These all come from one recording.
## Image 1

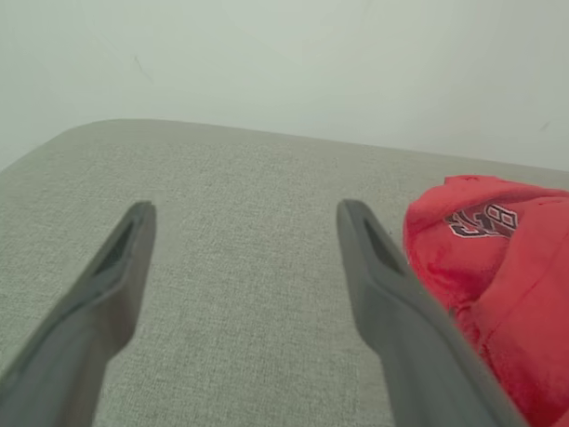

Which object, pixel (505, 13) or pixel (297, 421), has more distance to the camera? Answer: pixel (505, 13)
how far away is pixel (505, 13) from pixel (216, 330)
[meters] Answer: 0.573
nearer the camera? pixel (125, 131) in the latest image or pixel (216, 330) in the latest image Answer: pixel (216, 330) in the latest image
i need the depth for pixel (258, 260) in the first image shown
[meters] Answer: 0.311
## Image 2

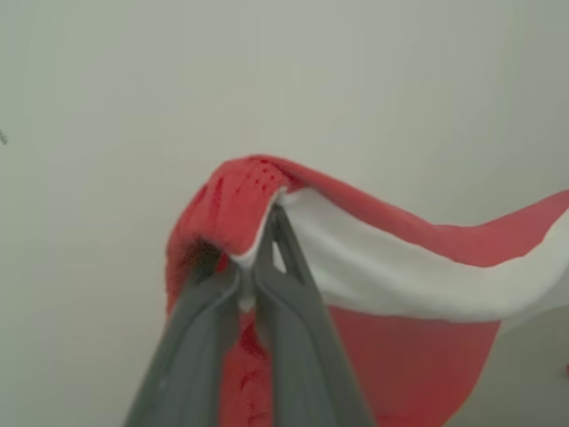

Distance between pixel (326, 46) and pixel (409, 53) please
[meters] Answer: 0.111
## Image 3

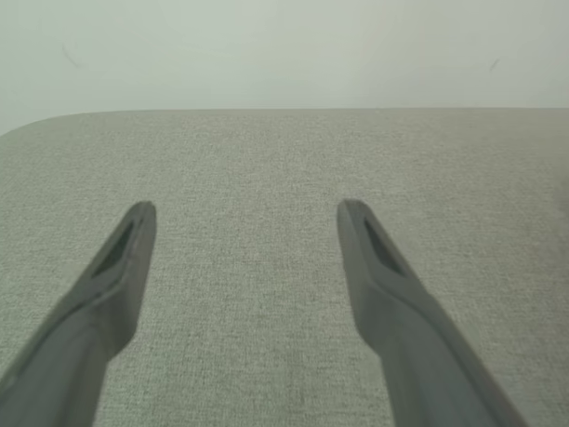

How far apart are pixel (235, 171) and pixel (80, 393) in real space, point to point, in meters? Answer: 0.297
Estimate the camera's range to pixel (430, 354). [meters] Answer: 0.079
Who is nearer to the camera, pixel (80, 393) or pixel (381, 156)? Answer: pixel (80, 393)
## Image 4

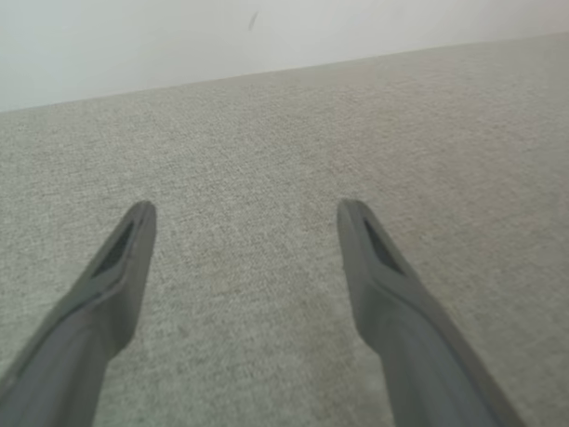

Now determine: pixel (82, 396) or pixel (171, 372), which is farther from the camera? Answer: pixel (171, 372)
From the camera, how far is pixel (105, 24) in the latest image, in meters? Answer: 0.412
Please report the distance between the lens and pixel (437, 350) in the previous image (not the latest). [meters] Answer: 0.079
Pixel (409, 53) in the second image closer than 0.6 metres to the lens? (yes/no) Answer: yes
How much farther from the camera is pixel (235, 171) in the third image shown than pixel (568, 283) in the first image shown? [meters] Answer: 0.146
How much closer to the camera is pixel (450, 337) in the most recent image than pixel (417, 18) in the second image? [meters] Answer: 0.385
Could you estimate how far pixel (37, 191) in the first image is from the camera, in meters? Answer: 0.374
